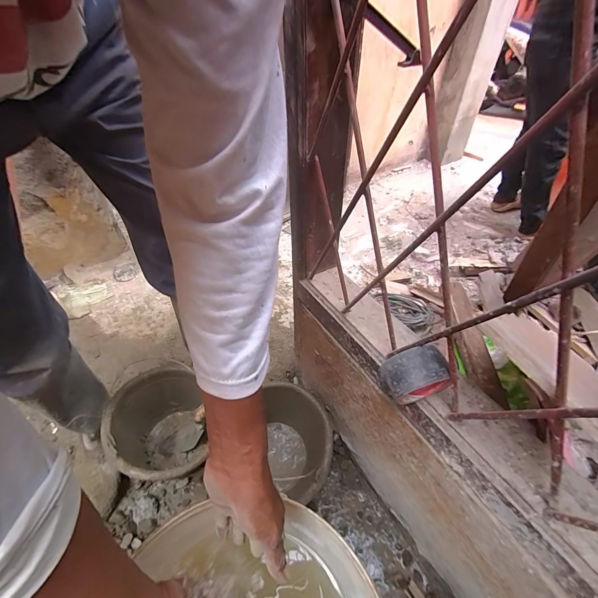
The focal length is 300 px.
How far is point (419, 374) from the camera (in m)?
0.367
